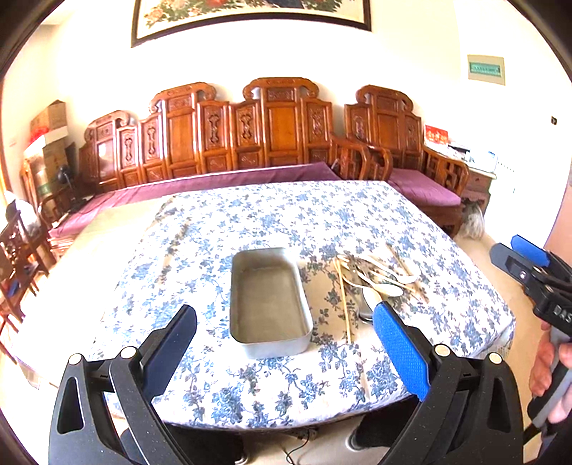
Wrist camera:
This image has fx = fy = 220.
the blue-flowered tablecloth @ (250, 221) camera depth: 640 millimeters
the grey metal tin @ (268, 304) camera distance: 399 millimeters
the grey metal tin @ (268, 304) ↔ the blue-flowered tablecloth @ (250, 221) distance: 306 millimeters
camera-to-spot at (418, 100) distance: 1319 millimeters
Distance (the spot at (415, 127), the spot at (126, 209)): 2047 millimeters
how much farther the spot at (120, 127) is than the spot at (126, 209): 405 millimeters
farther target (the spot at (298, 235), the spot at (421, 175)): the spot at (421, 175)
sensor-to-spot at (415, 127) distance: 1399 millimeters
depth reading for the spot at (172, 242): 556 millimeters
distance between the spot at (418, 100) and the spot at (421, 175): 707 millimeters
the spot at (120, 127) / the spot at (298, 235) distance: 1685 millimeters
